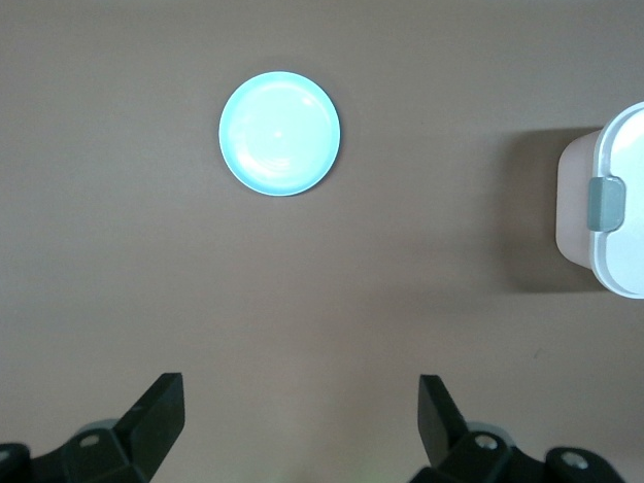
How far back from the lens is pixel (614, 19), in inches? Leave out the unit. 23.2
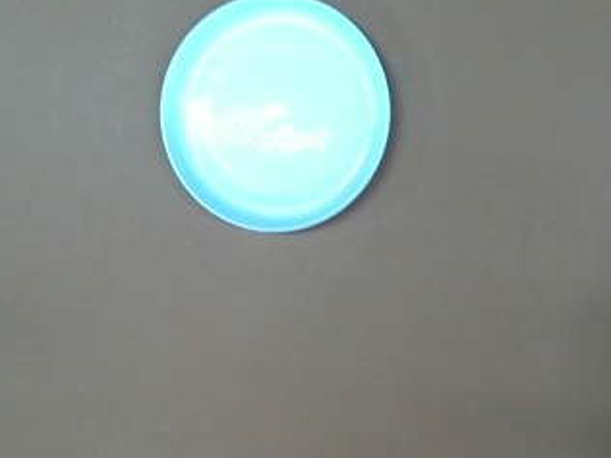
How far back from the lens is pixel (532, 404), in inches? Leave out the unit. 23.8
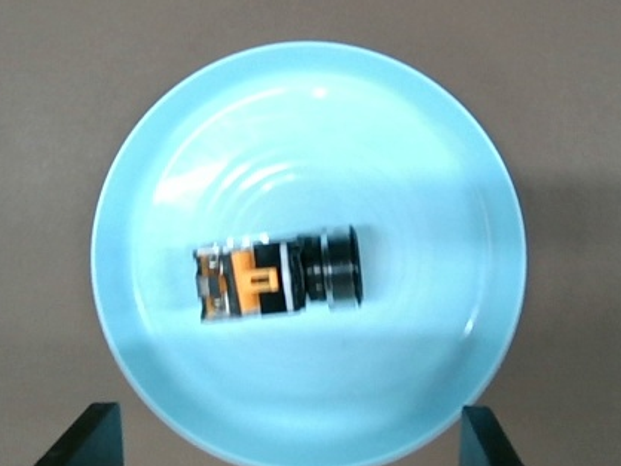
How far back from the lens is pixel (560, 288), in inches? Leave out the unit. 10.1
